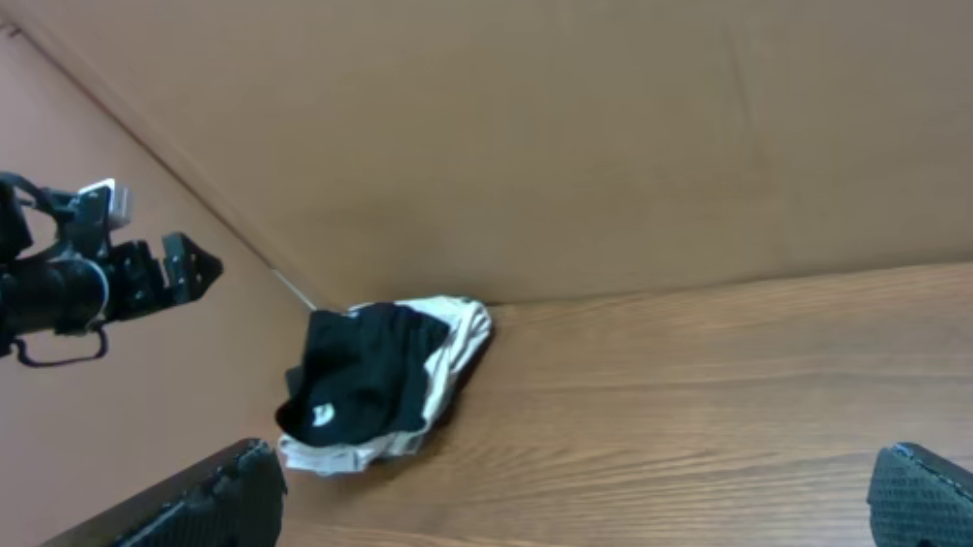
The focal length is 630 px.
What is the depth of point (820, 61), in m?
0.63
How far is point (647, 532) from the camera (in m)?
0.68
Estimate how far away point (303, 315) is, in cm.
124.7
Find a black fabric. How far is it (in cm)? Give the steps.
Position in the image: (362, 375)
Edges: (343, 444), (381, 303)
Size in pixels = sqrt((381 - 343)^2 + (444 - 303)^2) = 146 px
True size: about 20.8 cm
Distance = focal length * true size / size in pixels = 630 * 20.8 / 146 = 89.8 cm
